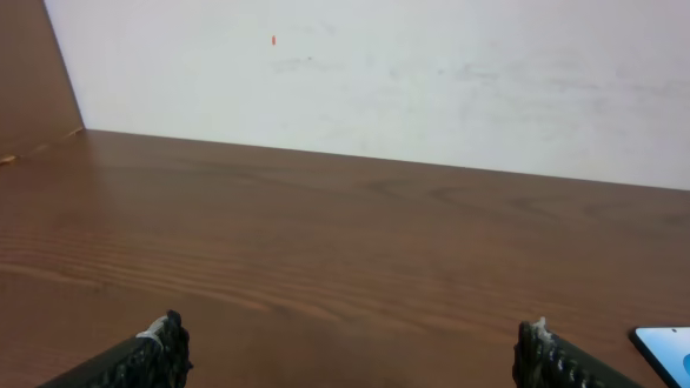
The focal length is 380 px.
- How far in the gripper's pointing direction does the phone seen at [685, 352] lie beyond the fingertips?
(A) 6.0 inches
(B) 2.8 inches
- (A)
- To line the hand up with the phone seen at [685, 352], how far left or right, and how far up or down?
(A) right by 10.4 inches, down by 6.4 inches
(B) left by 10.4 inches, down by 6.4 inches
(C) left by 10.4 inches, up by 6.4 inches
(D) right by 10.4 inches, up by 6.4 inches
- (A)
